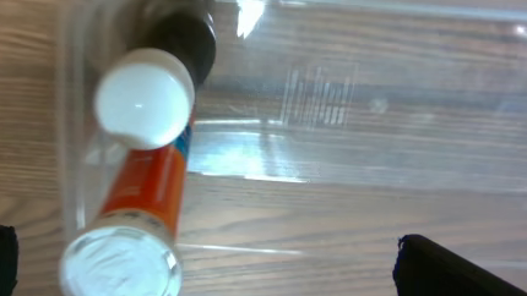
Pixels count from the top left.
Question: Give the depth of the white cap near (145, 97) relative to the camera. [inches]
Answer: Approximately 4.7 inches.

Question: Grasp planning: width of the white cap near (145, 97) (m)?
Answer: Approximately 0.028 metres.

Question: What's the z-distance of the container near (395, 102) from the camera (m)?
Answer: Approximately 0.244 metres.

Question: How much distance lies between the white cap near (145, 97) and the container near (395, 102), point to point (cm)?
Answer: Approximately 18.3 centimetres.

